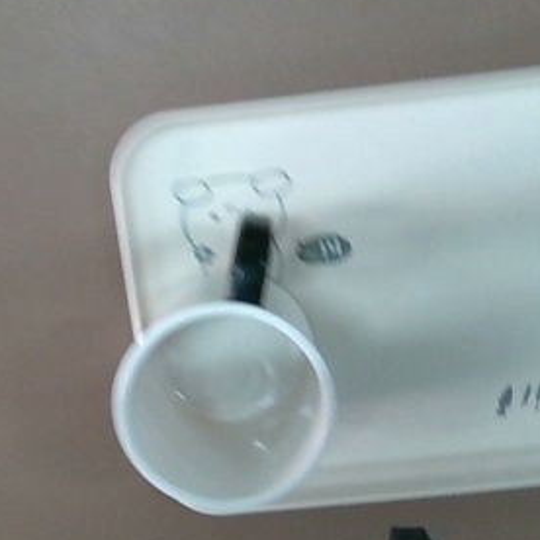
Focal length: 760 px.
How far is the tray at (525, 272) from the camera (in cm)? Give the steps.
Physical size ~ 22.4 cm
Edges: (411, 83), (458, 491)
Size in the image = sqrt((458 - 411)**2 + (491 - 83)**2) = 411 px
Depth = focal length * physical size / size in the image = 760 * 22.4 / 411 = 41.4 cm
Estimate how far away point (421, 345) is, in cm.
40.6
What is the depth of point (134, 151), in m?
0.387
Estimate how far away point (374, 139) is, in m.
0.383
